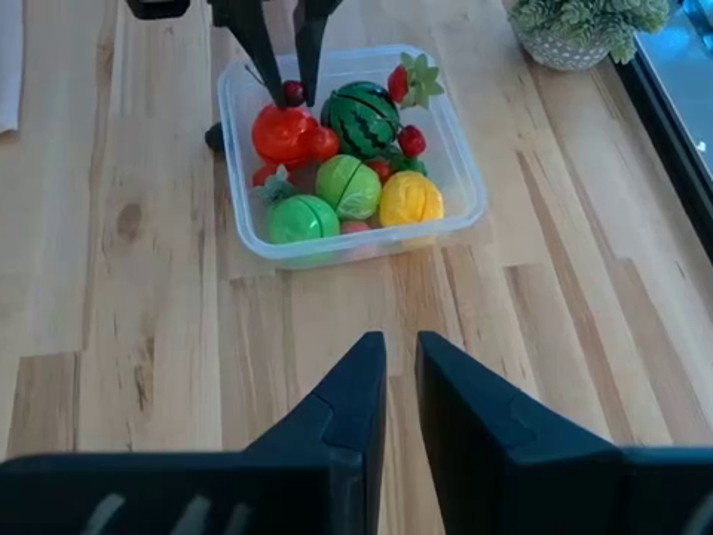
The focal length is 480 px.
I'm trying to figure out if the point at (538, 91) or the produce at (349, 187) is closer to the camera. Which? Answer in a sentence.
Between the produce at (349, 187) and the point at (538, 91), the nearer to the camera turns out to be the produce at (349, 187).
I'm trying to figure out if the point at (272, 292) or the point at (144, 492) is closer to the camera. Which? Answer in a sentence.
Between the point at (144, 492) and the point at (272, 292), the nearer to the camera turns out to be the point at (144, 492).
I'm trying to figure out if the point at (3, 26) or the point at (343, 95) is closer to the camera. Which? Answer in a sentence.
Between the point at (343, 95) and the point at (3, 26), the nearer to the camera turns out to be the point at (343, 95).
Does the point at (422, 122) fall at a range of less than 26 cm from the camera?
No.
